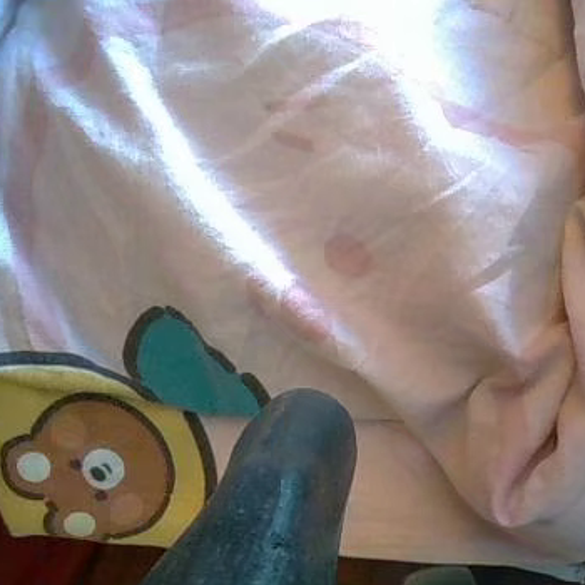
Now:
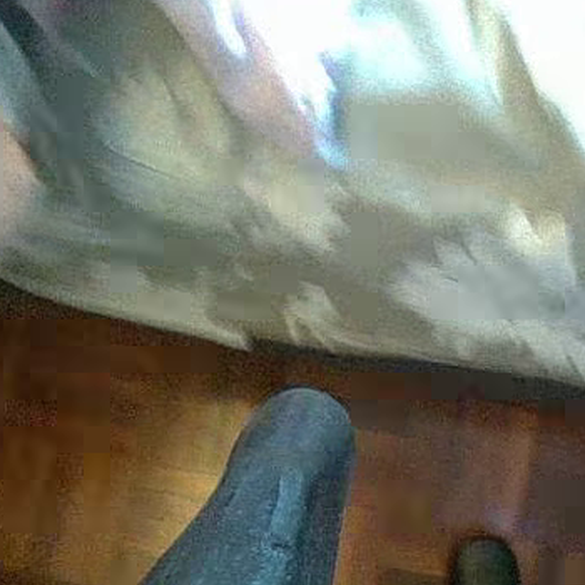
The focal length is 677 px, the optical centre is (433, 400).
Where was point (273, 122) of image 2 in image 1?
out of view
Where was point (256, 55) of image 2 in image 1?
out of view
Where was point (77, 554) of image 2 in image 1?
out of view
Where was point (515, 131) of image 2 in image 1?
out of view
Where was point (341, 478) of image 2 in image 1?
on the gripper
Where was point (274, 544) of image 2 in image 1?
on the gripper
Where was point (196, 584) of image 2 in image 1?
on the gripper
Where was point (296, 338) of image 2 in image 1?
out of view
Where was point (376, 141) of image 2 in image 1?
out of view
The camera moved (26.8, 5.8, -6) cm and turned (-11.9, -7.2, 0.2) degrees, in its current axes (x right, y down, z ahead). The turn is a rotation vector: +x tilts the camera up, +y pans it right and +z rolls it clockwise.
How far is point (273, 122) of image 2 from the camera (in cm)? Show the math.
In image 1: out of view, so can't triangulate
Depth ≈ 23.7 cm
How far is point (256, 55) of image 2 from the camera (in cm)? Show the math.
In image 1: out of view, so can't triangulate
Depth ≈ 22.1 cm
